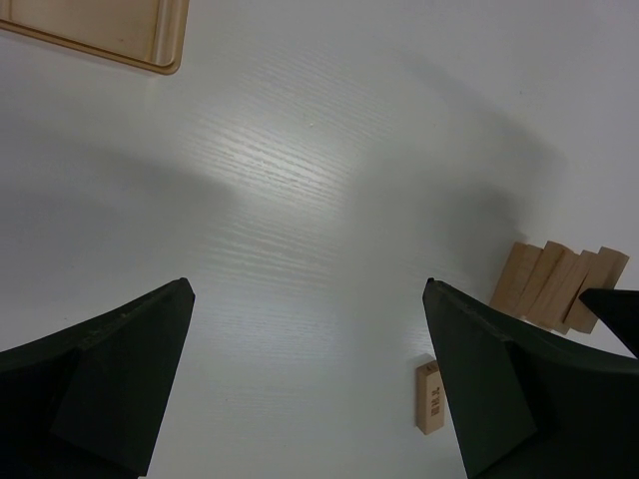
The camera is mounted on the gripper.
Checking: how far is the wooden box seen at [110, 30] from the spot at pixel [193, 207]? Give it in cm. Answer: 10.2 centimetres
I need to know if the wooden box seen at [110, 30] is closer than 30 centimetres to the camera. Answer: yes
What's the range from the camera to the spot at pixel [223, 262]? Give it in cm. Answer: 26.1 centimetres
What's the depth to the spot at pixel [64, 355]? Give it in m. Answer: 0.078 metres
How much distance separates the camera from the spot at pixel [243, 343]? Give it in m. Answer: 0.285 metres
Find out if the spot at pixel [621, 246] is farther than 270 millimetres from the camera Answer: yes
